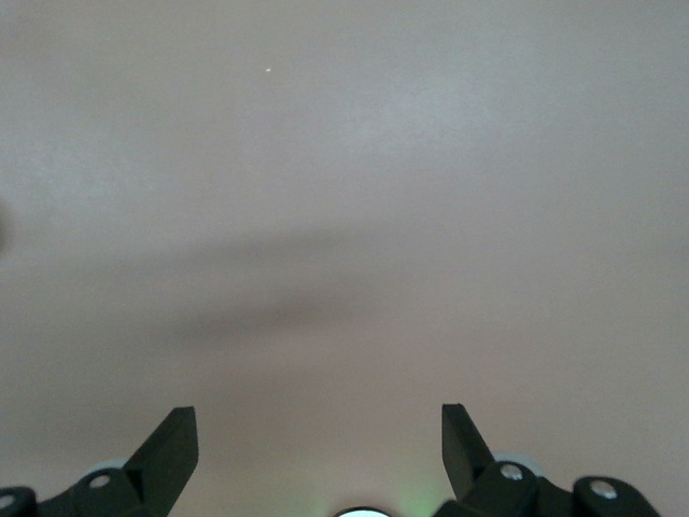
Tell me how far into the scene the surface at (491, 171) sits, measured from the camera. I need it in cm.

56.4 cm

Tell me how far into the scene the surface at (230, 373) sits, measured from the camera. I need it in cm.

63.6 cm

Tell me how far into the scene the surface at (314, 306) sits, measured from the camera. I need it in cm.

61.0 cm

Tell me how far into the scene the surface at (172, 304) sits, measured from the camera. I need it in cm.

61.6 cm

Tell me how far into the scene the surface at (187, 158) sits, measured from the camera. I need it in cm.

57.3 cm

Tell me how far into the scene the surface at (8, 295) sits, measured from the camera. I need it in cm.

62.0 cm

